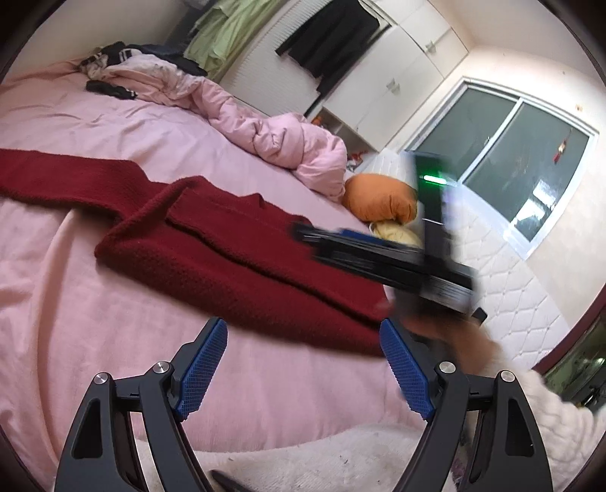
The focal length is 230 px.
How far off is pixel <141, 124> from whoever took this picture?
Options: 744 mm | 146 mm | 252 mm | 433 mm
433 mm
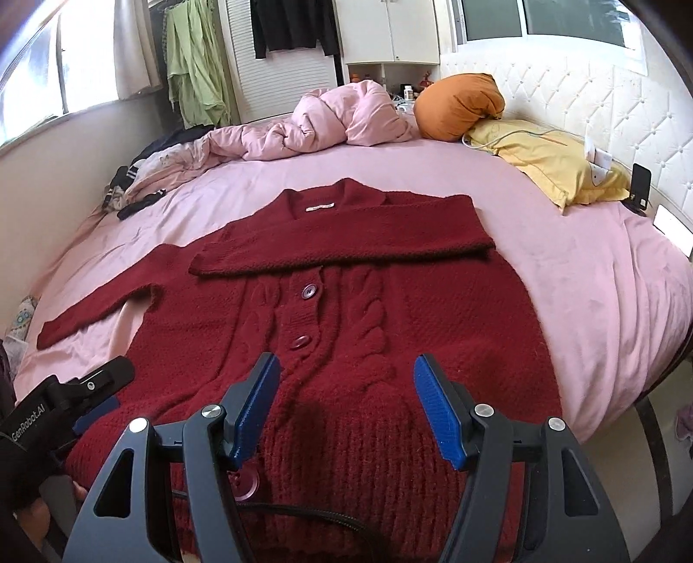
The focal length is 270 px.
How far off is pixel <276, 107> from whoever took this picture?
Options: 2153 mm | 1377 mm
1377 mm
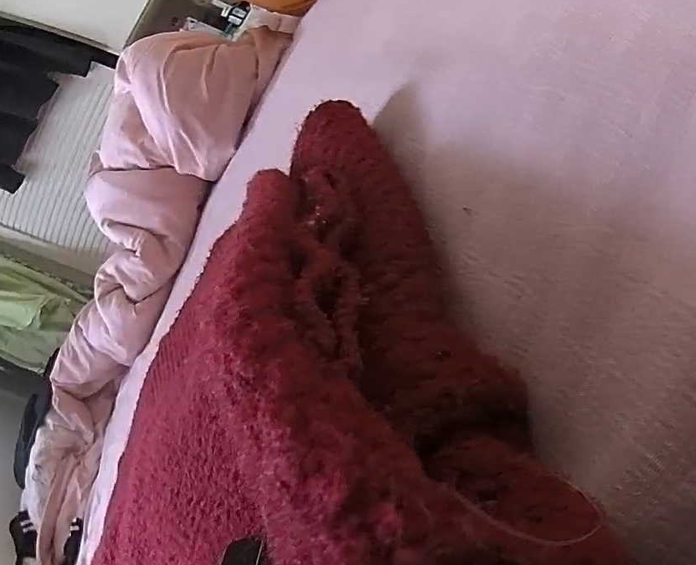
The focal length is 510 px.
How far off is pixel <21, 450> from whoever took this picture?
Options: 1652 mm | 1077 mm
1077 mm
